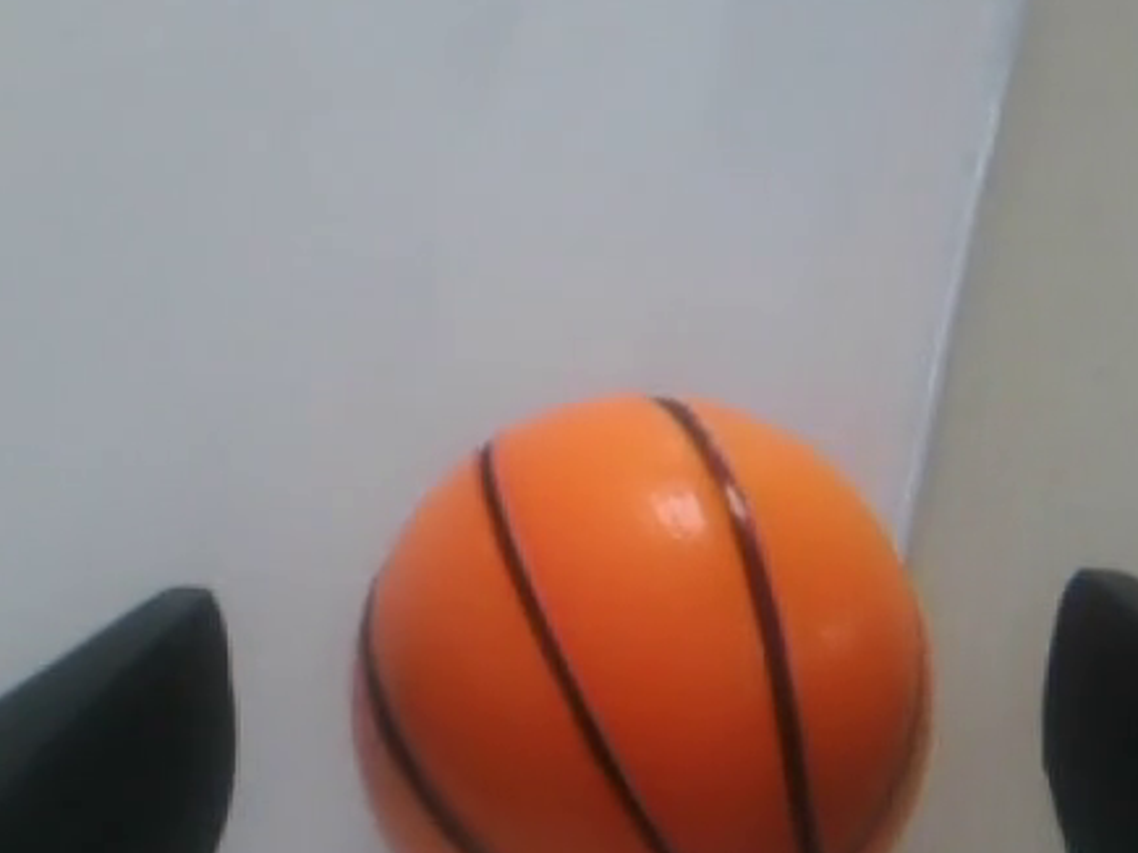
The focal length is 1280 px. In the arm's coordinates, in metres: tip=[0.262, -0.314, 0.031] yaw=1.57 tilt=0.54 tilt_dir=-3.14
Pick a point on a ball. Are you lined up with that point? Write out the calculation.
Ball: at (639, 694)
Where the gripper would land: (659, 730)
Error right in the image ≈ -0.002 m
Error up in the image ≈ 0.004 m
Image right, in the arm's axes = (cos(yaw), sin(yaw)) = (cos(1.57), sin(1.57)) = (0.001, 1.000)
Image up, in the arm's axes = (-sin(yaw), cos(yaw)) = (-1.000, 0.001)
Move = error right × image right + error up × image up = -0.002 × (0.001, 1.000) + 0.004 × (-1.000, 0.001) = (-0.004, -0.002) m
Goal = tip + move = (0.262, -0.314) + (-0.004, -0.002) = (0.258, -0.316) m
Distance to move = √((-0.004)² + (-0.002)²) = 0.004 m
Lined up (within 0.02 m)? 0.004 < 0.02, so yes
